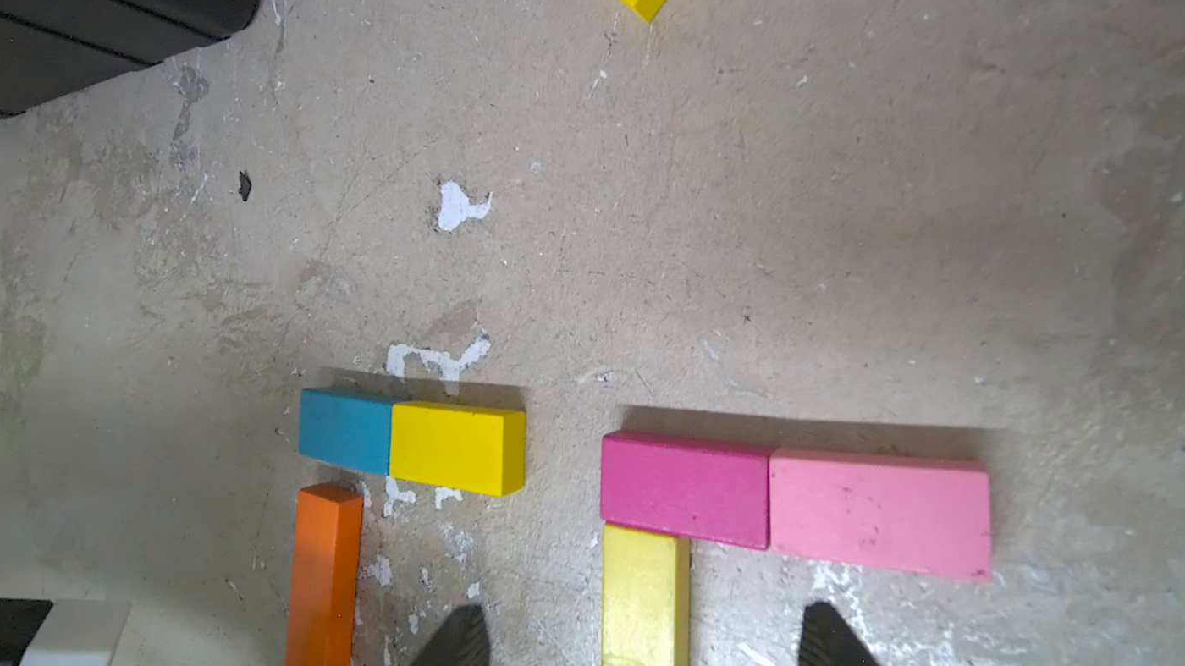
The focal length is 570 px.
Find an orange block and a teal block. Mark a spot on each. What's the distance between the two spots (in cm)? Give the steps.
Orange block: pixel (327, 506), depth ≈ 26.4 cm
Teal block: pixel (344, 435), depth ≈ 26.0 cm
Gap across the image ≈ 3.3 cm
Depth gap = 26.4 − 26.0 = 0.4 cm
Straight-line distance = √(gap across the image² + depth gap²) = √(3.3² + 0.4²) = 3.3 cm
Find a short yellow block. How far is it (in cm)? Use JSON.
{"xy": [457, 446], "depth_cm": 23.3}
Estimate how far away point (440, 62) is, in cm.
26.3
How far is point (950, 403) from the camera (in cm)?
17.4
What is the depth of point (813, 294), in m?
0.192
